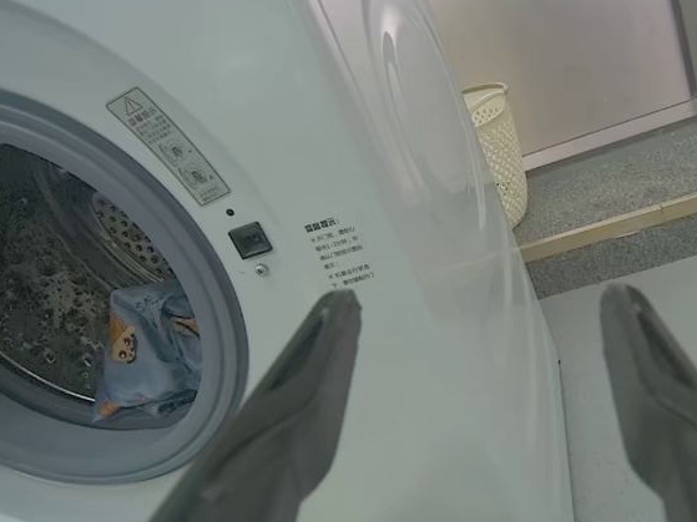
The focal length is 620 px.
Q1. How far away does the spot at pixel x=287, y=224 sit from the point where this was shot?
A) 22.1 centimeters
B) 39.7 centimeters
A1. B) 39.7 centimeters

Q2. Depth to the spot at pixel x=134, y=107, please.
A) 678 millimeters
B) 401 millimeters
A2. B) 401 millimeters

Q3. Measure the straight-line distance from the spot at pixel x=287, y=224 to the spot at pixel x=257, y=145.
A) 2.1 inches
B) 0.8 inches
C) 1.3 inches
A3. A) 2.1 inches

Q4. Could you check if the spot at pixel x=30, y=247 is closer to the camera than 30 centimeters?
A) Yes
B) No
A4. B) No

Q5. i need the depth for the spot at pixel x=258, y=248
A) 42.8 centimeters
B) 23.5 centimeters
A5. A) 42.8 centimeters

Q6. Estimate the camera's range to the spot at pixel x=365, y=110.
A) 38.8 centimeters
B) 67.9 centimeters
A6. A) 38.8 centimeters

